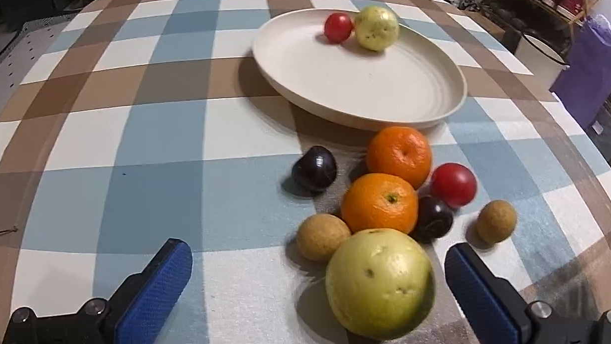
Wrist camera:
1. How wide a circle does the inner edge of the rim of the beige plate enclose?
0.181 m
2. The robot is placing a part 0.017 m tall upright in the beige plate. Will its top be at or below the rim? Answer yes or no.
yes
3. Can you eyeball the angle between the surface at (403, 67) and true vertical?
88°
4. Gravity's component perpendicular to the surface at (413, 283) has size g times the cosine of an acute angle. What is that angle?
21°
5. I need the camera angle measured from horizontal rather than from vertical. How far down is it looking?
51°
